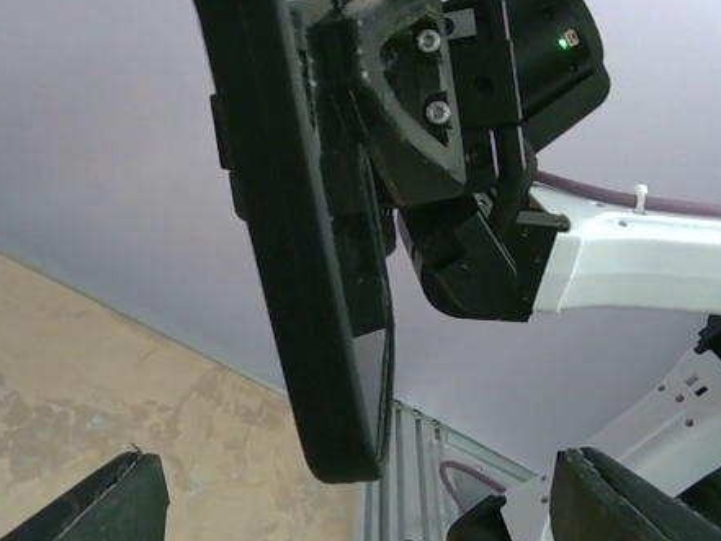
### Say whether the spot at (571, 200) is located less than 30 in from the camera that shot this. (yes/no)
yes

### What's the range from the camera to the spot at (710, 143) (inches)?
26.2

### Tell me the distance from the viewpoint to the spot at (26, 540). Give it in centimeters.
6.6

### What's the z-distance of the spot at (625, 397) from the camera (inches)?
32.3

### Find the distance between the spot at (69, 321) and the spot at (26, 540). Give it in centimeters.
62.3

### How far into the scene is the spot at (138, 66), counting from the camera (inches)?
25.5

